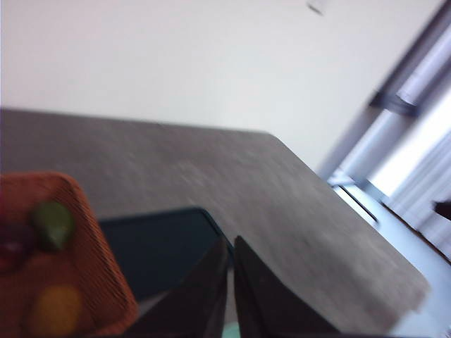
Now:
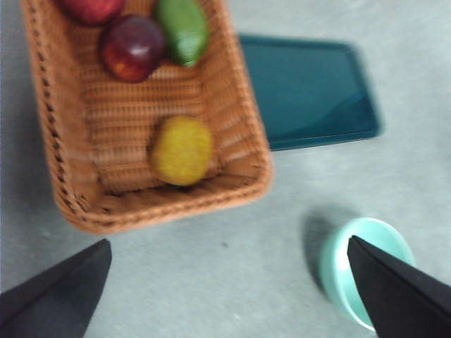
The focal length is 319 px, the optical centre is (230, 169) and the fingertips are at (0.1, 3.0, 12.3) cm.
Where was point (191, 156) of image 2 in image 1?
[60, 314]
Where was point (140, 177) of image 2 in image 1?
out of view
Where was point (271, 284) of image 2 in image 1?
out of view
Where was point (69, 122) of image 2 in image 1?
out of view
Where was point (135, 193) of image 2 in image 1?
out of view
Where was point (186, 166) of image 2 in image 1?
[56, 323]
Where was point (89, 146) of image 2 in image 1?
out of view
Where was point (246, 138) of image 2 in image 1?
[111, 290]
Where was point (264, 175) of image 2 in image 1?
[127, 311]
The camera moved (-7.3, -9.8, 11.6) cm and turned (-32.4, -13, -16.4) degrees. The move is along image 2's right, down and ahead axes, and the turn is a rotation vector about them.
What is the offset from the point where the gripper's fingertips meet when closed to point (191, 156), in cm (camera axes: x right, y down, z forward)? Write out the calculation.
In image 1: (60, 314)
Lens distortion: small
Corrected for the turn = (60, 314) rotated by (32.4, 13, 16.4) degrees = (145, 85)
Disparity in y = 85 − 156 = -71 px
Pixels from centre = 85 − 169 = -84 px
Depth = (focal length × move down − pixels from centre × move ahead) ÷ disparity = (319 × (-9.8) − (-84) × 11.6) ÷ (-71) = (-3126.2 − (-974.4)) ÷ (-71) = -2151.8 ÷ (-71) = 30.3 cm
Right of the camera = (x − centre x) × depth ÷ focal length = (191 − 230) × 30.3 ÷ 319 = -3.7 cm
Down from the camera = (y − centre y) × depth ÷ focal length = (156 − 169) × 30.3 ÷ 319 = -1.2 cm
Offset = (right, down, depth) − fingertips = (-3.7, -1.2, 30.3) − (0.1, 3.0, 12.3) = (-3.8, -4.2, 18.0) cm
Between the fingers? no
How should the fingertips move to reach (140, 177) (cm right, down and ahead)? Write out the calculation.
In image 1: out of view, so can't triangulate
Depth by eye ≈ 32.3 cm
Right of the camera = (x − centre x) × depth ÷ focal length = (140 − 230) × 32.3 ÷ 319 = -9.1 cm
Down from the camera = (y − centre y) × depth ÷ focal length = (177 − 169) × 32.3 ÷ 319 = 0.8 cm
Offset = (right, down, depth) − fingertips = (-9.1, 0.8, 32.3) − (0.1, 3.0, 12.3) = (-9.2, -2.2, 20.0) cm
Between the fingers? no
